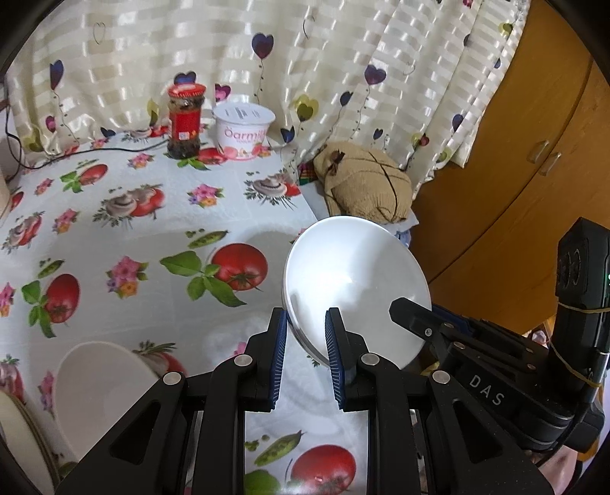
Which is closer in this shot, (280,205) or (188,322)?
(188,322)

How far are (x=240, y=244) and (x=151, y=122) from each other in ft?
1.297

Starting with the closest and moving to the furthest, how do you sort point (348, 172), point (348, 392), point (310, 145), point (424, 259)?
point (348, 392), point (348, 172), point (310, 145), point (424, 259)

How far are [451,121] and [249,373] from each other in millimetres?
805

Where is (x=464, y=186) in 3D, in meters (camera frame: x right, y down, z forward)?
(0.578, -0.247, 0.667)

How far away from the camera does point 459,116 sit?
506mm

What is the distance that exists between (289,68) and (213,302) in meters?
0.425

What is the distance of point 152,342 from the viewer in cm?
18.8

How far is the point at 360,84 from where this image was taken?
19.74 inches

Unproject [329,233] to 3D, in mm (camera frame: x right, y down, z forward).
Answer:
(19, -16, 168)

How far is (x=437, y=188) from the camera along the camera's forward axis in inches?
30.20

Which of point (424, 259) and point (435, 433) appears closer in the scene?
point (435, 433)

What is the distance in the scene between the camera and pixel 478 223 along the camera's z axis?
65.1cm

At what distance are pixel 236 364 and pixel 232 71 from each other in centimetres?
53.8

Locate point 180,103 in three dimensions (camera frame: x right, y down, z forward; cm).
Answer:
(-19.2, -23.9, 27.4)

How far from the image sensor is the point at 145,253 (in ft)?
0.787

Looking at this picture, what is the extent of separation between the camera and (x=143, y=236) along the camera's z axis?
25.2 cm

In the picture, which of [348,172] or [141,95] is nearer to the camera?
[141,95]

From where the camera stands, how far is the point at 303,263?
0.158 m

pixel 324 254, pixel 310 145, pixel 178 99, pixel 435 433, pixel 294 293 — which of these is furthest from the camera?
pixel 310 145

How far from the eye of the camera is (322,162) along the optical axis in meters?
0.602

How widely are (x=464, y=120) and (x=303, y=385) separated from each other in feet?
2.695

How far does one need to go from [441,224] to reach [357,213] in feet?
1.567
